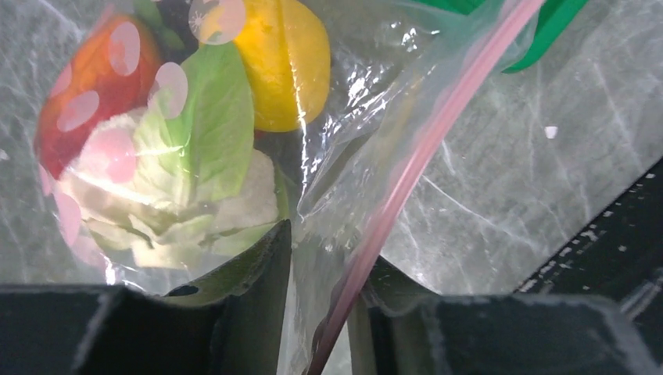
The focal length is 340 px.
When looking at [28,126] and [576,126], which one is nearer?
[576,126]

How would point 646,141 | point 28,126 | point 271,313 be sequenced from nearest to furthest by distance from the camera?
point 271,313 < point 646,141 < point 28,126

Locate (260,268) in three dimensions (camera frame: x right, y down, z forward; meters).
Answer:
(-0.019, 0.022, 0.093)

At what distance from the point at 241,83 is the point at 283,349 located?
24.7cm

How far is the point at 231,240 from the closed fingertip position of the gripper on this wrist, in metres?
0.055

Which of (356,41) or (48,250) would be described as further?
(48,250)

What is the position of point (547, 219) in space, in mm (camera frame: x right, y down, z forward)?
(176, 25, 271)

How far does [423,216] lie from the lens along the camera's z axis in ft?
0.930

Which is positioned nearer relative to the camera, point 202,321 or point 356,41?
point 202,321

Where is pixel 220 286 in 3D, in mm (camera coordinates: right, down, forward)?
(-26, 23, 80)

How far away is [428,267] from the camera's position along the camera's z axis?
0.287 m

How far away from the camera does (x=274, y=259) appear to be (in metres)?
0.110

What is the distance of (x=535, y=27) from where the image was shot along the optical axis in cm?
20.5

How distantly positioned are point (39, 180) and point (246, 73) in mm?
299

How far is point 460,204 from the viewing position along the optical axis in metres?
0.279

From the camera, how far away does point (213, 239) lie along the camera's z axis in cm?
17.8

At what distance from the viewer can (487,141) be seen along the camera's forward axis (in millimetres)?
271

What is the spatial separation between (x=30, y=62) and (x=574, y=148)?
0.489 m

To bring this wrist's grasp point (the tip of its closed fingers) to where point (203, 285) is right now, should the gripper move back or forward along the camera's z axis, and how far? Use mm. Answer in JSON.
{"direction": "back", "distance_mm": 69}

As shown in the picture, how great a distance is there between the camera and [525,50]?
205 mm

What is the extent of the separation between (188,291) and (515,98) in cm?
27.7

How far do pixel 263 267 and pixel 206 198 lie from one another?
0.288 ft

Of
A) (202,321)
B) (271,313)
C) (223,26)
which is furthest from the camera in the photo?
(223,26)

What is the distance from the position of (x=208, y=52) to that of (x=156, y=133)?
4.6cm

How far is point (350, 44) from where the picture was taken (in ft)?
0.879

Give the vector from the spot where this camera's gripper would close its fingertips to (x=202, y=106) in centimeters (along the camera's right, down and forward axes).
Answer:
(-5.5, -5.7, 1.1)

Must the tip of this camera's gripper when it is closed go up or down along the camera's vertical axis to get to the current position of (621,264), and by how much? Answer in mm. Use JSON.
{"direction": "down", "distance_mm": 42}
